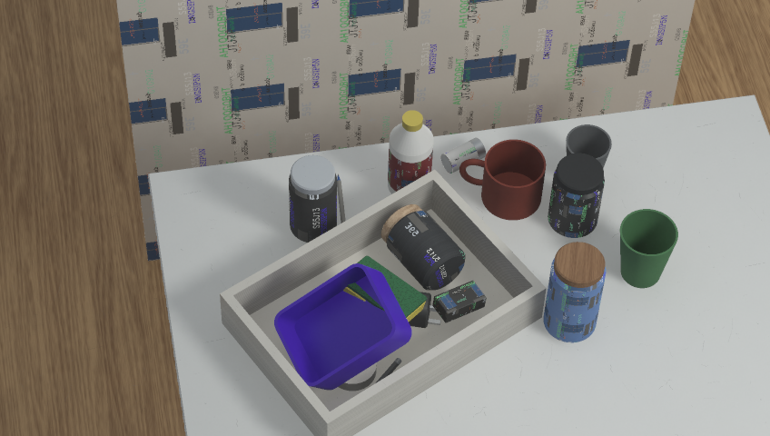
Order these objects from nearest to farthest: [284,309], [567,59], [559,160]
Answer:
[284,309], [559,160], [567,59]

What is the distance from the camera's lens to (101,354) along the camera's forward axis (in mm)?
3711

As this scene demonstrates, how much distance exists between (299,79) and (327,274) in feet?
1.932

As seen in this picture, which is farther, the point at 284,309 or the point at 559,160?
the point at 559,160

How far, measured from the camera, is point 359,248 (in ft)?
9.922

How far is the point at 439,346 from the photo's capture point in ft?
9.345

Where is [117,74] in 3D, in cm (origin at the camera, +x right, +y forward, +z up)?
(-53.3, 410.3, 28.7)

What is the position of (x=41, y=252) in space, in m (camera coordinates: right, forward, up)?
(-0.641, 3.841, -0.065)

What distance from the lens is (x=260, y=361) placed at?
9.474 feet

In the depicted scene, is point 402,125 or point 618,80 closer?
point 402,125

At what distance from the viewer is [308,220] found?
298.8 cm

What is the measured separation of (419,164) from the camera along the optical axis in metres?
3.021

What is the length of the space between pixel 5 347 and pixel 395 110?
826mm

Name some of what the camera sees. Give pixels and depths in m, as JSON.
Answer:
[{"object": "pen", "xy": [340, 200], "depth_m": 3.079}, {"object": "jar", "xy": [576, 195], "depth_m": 2.973}]

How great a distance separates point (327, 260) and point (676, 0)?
2.925 ft

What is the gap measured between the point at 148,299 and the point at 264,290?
2.918 ft

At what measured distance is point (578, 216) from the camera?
3006 mm

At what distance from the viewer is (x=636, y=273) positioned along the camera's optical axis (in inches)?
117.01
